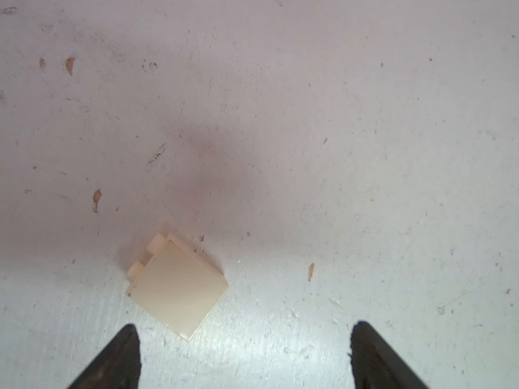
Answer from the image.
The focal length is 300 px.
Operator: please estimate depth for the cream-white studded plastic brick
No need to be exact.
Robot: Around 14 cm.
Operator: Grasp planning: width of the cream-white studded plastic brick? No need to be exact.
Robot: Around 4 cm.
